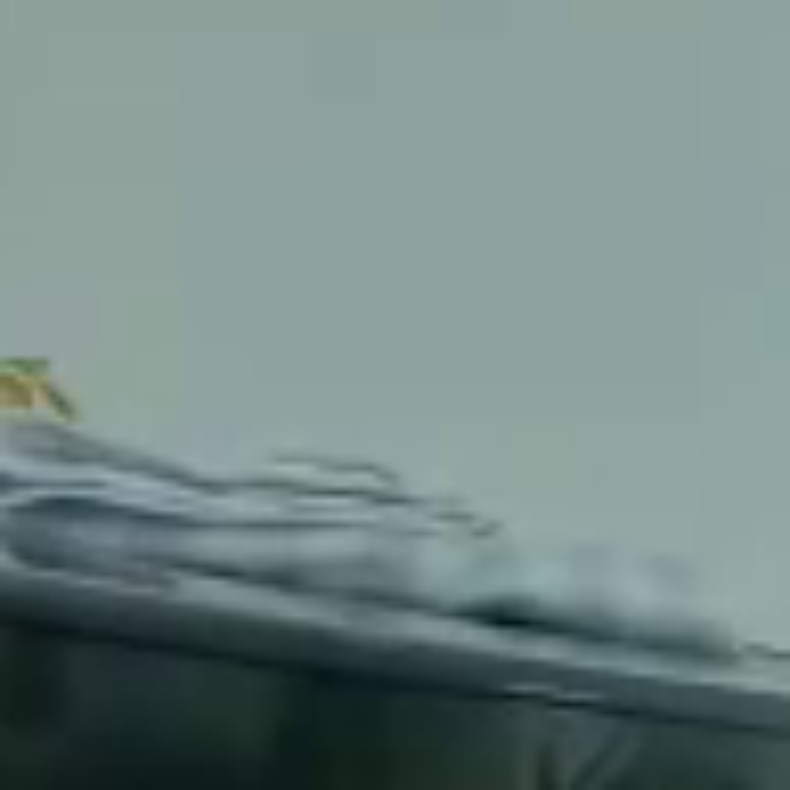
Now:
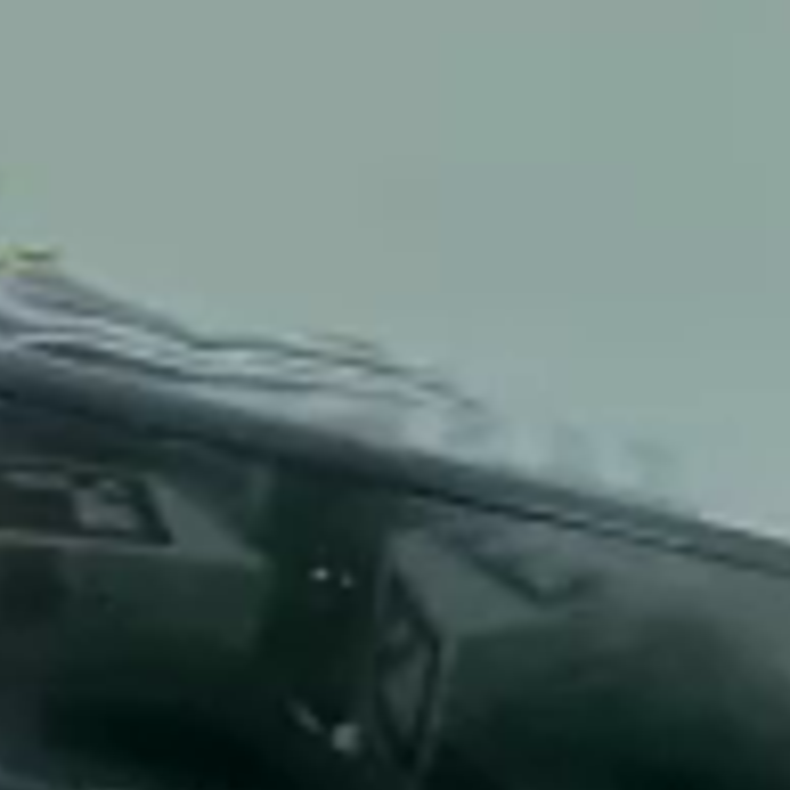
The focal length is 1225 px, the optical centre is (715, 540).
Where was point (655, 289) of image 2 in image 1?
[650, 357]
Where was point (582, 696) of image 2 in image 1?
out of view
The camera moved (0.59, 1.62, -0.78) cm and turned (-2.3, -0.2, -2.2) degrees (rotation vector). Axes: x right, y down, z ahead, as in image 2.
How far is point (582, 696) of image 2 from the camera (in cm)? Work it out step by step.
Same point in image 1: out of view, so can't triangulate
Estimated depth ≈ 15.7 cm
